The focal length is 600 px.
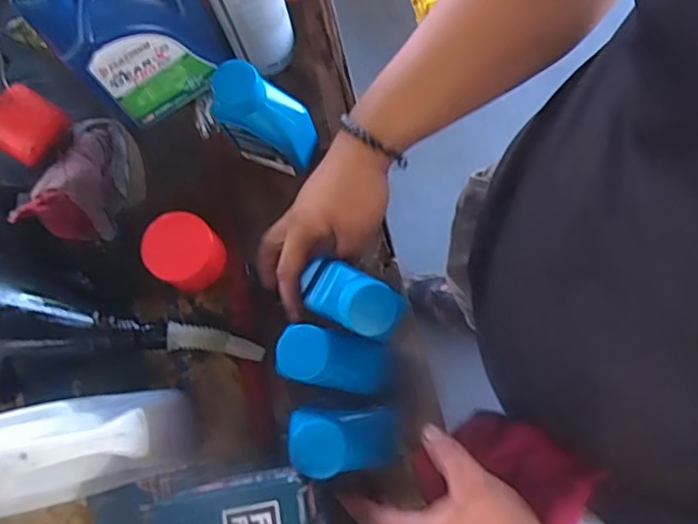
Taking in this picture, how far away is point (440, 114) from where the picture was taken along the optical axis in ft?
1.467

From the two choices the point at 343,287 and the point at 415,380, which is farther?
the point at 415,380

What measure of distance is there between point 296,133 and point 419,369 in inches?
9.22

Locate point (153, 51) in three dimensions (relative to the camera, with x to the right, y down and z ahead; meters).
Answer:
(-0.172, -0.187, 0.534)

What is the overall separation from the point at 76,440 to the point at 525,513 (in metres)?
0.285

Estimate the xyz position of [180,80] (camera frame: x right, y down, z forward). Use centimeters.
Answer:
(-16.4, -17.8, 59.2)

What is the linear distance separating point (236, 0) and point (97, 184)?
22.1 centimetres

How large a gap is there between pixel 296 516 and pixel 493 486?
129mm

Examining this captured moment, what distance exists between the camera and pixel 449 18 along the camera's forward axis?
0.417 m

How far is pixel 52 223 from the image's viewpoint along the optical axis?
54.3 cm

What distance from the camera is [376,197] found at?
1.529 ft

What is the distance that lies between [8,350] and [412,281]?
928mm

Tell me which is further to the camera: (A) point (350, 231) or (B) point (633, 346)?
(A) point (350, 231)

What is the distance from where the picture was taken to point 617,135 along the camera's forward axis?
10.68 inches

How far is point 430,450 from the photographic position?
0.428 m

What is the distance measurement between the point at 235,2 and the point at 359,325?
294 mm

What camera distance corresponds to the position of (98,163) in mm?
595

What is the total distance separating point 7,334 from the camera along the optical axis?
49.8 cm

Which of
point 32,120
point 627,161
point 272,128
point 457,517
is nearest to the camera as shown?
point 627,161

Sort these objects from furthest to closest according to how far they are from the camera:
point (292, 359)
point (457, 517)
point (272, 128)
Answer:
1. point (272, 128)
2. point (292, 359)
3. point (457, 517)

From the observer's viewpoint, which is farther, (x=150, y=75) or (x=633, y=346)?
(x=150, y=75)

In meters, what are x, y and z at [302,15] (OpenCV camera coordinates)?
(-0.049, -0.268, 0.647)

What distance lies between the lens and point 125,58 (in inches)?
20.52
